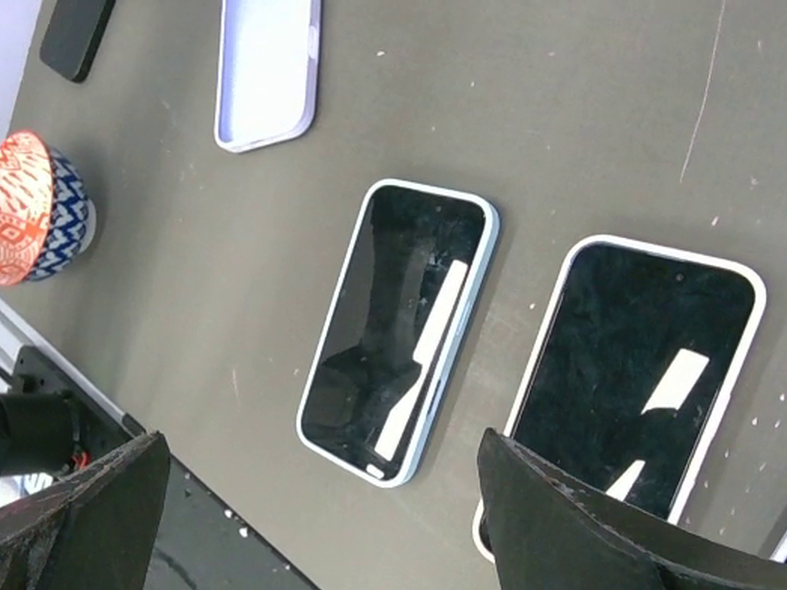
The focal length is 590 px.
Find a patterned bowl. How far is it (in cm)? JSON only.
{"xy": [35, 211], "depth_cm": 45.4}
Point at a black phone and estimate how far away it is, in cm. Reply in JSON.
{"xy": [79, 21], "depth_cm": 49.0}
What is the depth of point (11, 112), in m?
0.592
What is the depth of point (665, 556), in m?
0.076
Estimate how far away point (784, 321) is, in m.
0.218
